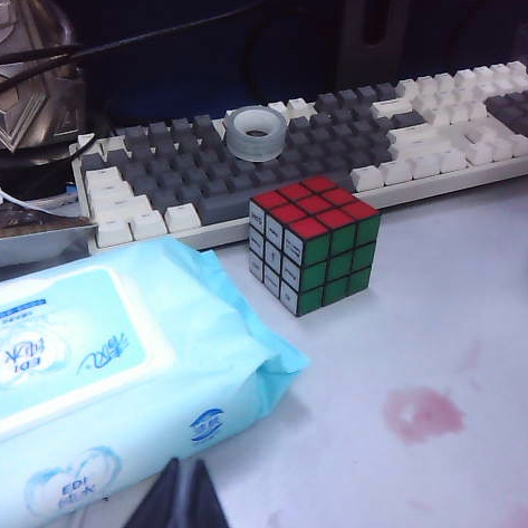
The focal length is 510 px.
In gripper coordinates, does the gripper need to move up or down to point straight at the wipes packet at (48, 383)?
down
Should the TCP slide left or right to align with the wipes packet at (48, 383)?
left
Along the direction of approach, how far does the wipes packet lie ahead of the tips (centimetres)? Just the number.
8.7
